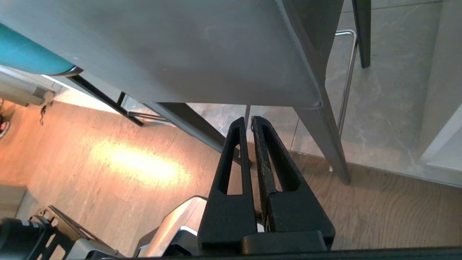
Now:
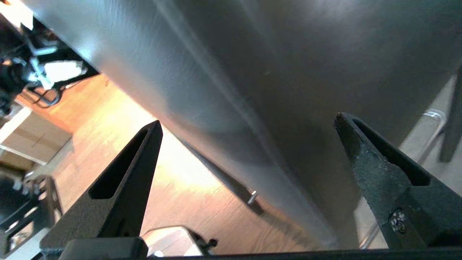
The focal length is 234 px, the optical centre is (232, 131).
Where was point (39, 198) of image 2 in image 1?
[52, 225]
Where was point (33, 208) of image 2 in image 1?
[51, 235]
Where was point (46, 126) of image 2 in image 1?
out of view
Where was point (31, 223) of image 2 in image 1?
[58, 247]
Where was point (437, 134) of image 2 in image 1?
[354, 48]
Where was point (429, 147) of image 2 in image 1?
[352, 61]
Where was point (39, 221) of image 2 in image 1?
[64, 243]
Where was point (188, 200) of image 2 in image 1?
[183, 185]
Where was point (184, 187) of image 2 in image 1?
[175, 176]
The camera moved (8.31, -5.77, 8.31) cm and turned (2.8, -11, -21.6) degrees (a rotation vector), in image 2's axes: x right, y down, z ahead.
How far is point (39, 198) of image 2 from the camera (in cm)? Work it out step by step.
Same point in image 1: (52, 225)
Lens distortion: small
With the camera's turn undone = (52, 225) rotated by (-2.8, 11, 21.6) degrees = (92, 168)
Parallax in x = 92 - 39 = 53 px
Pixels from centre = 92 - 232 = -140 px
Depth = (focal length × move right - pixels from centre × move ahead) / parallax = (234 × 8.31 - (-140) × 8.31) / 53 = (1944.54 - (-1163.4)) / 53 = 3107.94 / 53 = 58.6 cm
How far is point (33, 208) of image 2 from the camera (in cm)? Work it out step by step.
Same point in image 1: (51, 235)
Lens distortion: small
With the camera's turn undone = (51, 235) rotated by (-2.8, 11, 21.6) degrees = (88, 176)
Parallax in x = 88 - 33 = 55 px
Pixels from centre = 88 - 232 = -144 px
Depth = (focal length × move right - pixels from centre × move ahead) / parallax = (234 × 8.31 - (-144) × 8.31) / 55 = (1944.54 - (-1196.64)) / 55 = 3141.18 / 55 = 57.1 cm
